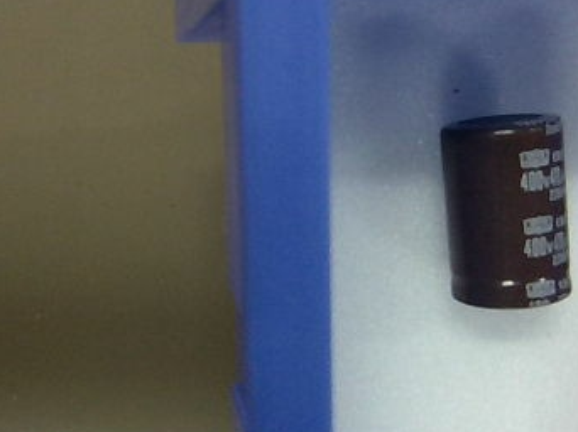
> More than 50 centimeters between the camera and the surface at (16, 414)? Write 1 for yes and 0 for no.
0
